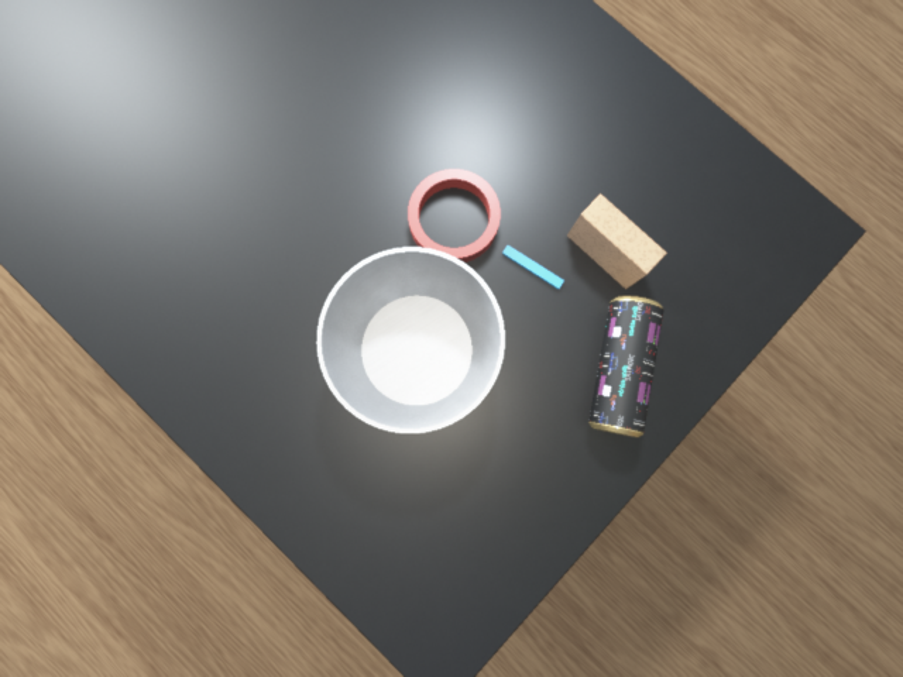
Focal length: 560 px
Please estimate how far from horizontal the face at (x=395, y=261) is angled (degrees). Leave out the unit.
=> 86
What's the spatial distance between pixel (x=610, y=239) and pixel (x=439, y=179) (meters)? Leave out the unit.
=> 0.188
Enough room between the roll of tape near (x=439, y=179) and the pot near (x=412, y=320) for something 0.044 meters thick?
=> No.
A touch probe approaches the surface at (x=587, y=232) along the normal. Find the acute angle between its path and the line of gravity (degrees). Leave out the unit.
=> 89
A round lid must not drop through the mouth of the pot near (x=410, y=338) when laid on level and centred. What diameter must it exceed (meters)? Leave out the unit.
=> 0.160
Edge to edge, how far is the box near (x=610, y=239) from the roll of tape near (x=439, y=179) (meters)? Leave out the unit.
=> 0.075
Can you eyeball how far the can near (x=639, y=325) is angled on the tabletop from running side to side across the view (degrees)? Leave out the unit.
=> 78
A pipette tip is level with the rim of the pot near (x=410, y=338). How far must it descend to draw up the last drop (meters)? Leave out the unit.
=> 0.092
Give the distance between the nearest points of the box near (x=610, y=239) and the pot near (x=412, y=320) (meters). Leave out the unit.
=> 0.122
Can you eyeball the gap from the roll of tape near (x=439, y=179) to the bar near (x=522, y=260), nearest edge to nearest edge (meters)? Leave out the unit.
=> 0.016
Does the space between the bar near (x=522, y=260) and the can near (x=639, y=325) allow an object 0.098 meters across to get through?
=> No.
